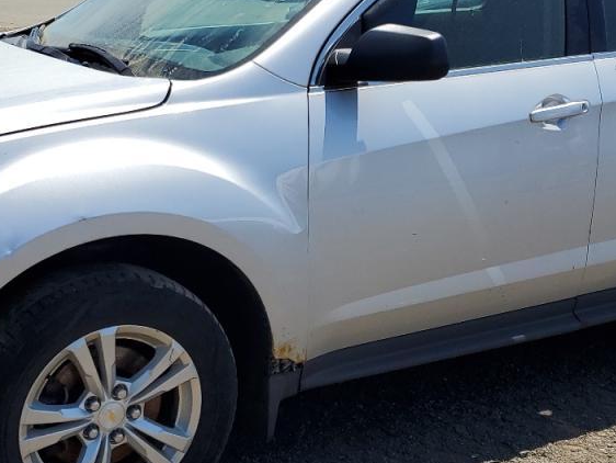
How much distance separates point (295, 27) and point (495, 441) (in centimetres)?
159

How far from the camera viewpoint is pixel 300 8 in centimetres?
350

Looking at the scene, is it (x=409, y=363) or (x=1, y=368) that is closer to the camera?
(x=1, y=368)

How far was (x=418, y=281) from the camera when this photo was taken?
141 inches

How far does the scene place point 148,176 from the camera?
9.94 ft

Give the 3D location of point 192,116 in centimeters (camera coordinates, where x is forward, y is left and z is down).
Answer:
(317, 32, -32)

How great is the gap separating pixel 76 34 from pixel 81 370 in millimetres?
1440

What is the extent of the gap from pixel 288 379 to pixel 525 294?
0.94 m

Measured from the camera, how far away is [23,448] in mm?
2938

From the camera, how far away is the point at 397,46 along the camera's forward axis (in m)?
3.23

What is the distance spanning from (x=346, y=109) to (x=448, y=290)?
2.31 feet

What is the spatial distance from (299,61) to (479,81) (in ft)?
2.16

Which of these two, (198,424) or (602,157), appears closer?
(198,424)

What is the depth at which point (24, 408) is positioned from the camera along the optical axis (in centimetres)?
291

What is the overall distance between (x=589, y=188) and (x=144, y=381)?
5.57 feet

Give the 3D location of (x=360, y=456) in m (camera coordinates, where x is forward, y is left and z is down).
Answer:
(3.77, -0.17, 0.75)

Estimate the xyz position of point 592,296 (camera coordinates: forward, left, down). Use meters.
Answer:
(4.08, -1.02, 0.23)

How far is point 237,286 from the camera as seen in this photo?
10.8 ft

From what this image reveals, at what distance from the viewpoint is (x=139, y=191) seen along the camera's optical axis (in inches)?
118

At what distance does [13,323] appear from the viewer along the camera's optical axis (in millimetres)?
2850

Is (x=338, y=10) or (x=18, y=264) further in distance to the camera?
(x=338, y=10)
